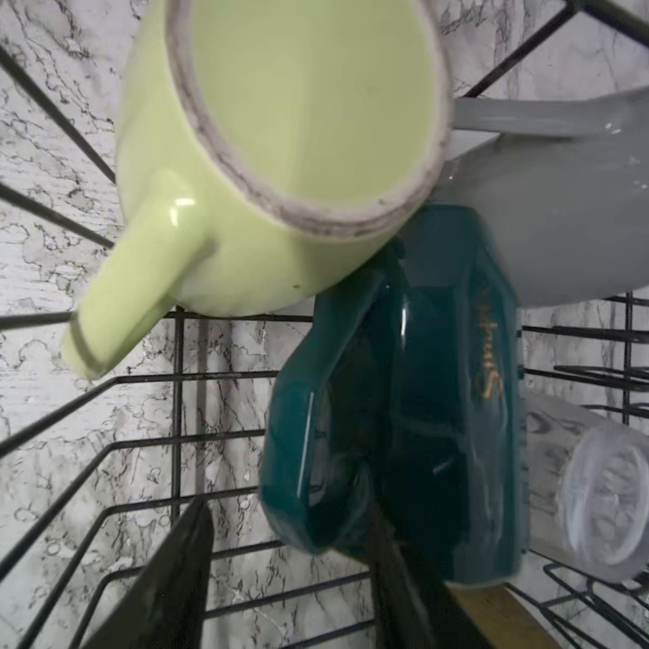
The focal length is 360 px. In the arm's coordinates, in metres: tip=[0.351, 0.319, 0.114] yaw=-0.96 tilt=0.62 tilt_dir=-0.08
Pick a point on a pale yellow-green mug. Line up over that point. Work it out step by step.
Pale yellow-green mug: pixel (282, 120)
Spot straight below the gripper: (210, 420)
Error right in the image ≈ -0.018 m, ignoring height (the point only appears right of the landing spot because of the viewpoint)
Error up in the image ≈ 0.079 m
Image right, in the arm's axes = (cos(yaw), sin(yaw)) = (cos(-0.96), sin(-0.96)) = (0.574, -0.819)
Image up, in the arm's axes = (-sin(yaw), cos(yaw)) = (0.819, 0.574)
Move = error right × image right + error up × image up = -0.018 × (0.574, -0.819) + 0.079 × (0.819, 0.574) = (0.054, 0.060) m
New position = tip + move = (0.351, 0.319) + (0.054, 0.060) = (0.405, 0.379) m
Length of the move = √(0.054² + 0.060²) = 0.081 m
Lined up to begin with (within 0.02 m)? 0.081 ≥ 0.02, so no
